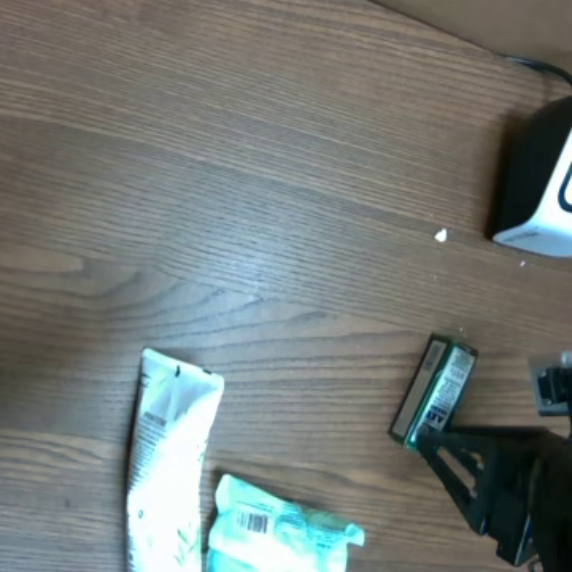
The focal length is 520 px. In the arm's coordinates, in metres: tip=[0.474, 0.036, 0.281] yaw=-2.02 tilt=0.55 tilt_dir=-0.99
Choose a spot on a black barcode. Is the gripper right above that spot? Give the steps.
Black barcode: at (251, 521)
Where the gripper would land: (133, 336)
Error right in the picture ≈ 0.078 m
Error up in the picture ≈ -0.128 m
Picture right, in the arm's axes = (cos(yaw), sin(yaw)) = (cos(-2.02), sin(-2.02)) = (-0.434, -0.901)
Picture up, in the arm's axes = (-sin(yaw), cos(yaw)) = (0.901, -0.434)
Move = error right * picture right + error up * picture up = 0.078 * (-0.434, -0.901) + (-0.128) * (0.901, -0.434) = (-0.149, -0.015) m
Target = tip + move = (0.474, 0.036) + (-0.149, -0.015) = (0.325, 0.021) m
Distance to move = sqrt((-0.149)^2 + (-0.015)^2) = 0.150 m
Lined up (within 0.02 m)? 0.150 >= 0.02, so no
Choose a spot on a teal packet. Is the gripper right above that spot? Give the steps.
Teal packet: at (280, 537)
Where the gripper would land: (133, 336)
Error right in the picture ≈ 0.097 m
Error up in the picture ≈ -0.139 m
Picture right, in the arm's axes = (cos(yaw), sin(yaw)) = (cos(-2.02), sin(-2.02)) = (-0.434, -0.901)
Picture up, in the arm's axes = (-sin(yaw), cos(yaw)) = (0.901, -0.434)
Move = error right * picture right + error up * picture up = 0.097 * (-0.434, -0.901) + (-0.139) * (0.901, -0.434) = (-0.167, -0.027) m
Target = tip + move = (0.474, 0.036) + (-0.167, -0.027) = (0.307, 0.009) m
Distance to move = sqrt((-0.167)^2 + (-0.027)^2) = 0.169 m
Lined up (within 0.02 m)? 0.169 >= 0.02, so no
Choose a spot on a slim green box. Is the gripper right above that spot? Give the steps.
Slim green box: at (436, 391)
Where the gripper would land: (133, 336)
Error right in the picture ≈ 0.233 m
Error up in the picture ≈ -0.046 m
Picture right, in the arm's axes = (cos(yaw), sin(yaw)) = (cos(-2.02), sin(-2.02)) = (-0.434, -0.901)
Picture up, in the arm's axes = (-sin(yaw), cos(yaw)) = (0.901, -0.434)
Move = error right * picture right + error up * picture up = 0.233 * (-0.434, -0.901) + (-0.046) * (0.901, -0.434) = (-0.143, -0.190) m
Target = tip + move = (0.474, 0.036) + (-0.143, -0.190) = (0.331, -0.154) m
Distance to move = sqrt((-0.143)^2 + (-0.190)^2) = 0.238 m
Lined up (within 0.02 m)? 0.238 >= 0.02, so no
